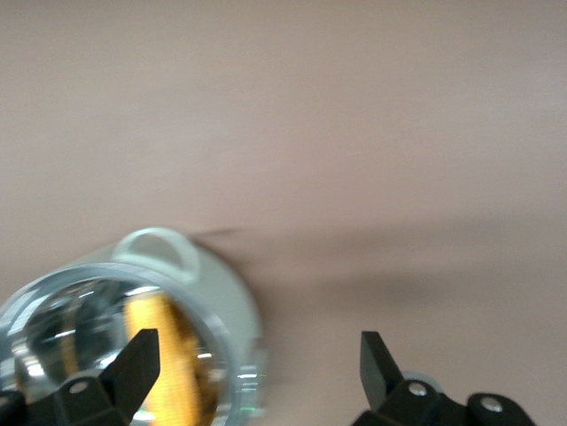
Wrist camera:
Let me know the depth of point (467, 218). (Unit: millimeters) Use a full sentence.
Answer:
In this image, the depth of point (467, 218) is roughly 417 millimeters.
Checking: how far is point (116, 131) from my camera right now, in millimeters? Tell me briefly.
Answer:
The scene depth at point (116, 131) is 416 millimeters.
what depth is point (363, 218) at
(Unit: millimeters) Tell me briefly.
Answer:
Looking through the camera, point (363, 218) is about 421 millimeters away.
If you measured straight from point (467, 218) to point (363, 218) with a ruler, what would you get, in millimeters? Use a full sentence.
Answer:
Measured point to point, point (467, 218) and point (363, 218) are 127 millimeters apart.
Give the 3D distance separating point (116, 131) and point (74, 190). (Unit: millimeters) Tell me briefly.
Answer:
Between point (116, 131) and point (74, 190), the distance is 91 millimeters.
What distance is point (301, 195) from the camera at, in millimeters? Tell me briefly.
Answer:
The z-distance from the camera to point (301, 195) is 419 millimeters.
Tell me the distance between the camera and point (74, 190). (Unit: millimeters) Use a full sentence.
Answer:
In this image, the depth of point (74, 190) is roughly 425 millimeters.
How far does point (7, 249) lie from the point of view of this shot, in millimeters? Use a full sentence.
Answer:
From where the picture was taken, point (7, 249) is about 435 millimeters away.
